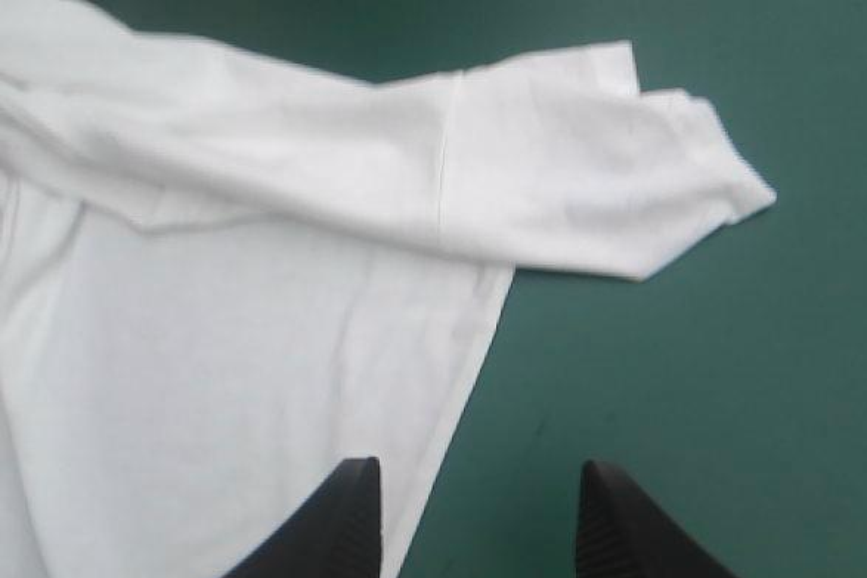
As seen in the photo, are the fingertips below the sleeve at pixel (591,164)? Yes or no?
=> Yes.
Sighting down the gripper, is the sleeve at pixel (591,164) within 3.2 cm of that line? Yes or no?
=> No.
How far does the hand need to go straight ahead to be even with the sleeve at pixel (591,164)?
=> ~0.303 m.
